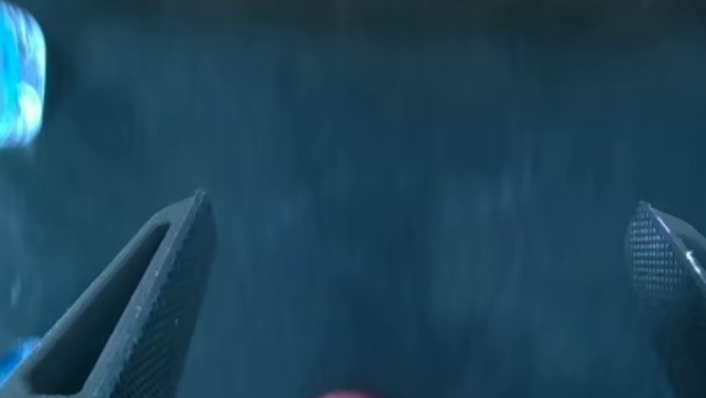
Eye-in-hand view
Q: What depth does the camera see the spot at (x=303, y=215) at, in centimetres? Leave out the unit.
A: 26.3
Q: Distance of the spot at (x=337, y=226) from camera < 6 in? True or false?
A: false
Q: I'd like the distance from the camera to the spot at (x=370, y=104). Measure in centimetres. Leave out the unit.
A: 25.5
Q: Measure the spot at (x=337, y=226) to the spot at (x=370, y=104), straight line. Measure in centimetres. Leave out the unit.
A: 5.6
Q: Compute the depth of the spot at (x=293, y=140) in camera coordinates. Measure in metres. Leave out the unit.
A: 0.260
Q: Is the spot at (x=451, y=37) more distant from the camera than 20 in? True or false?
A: false
